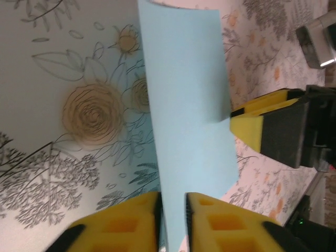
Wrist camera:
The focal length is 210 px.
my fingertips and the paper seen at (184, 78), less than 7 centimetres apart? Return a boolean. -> false
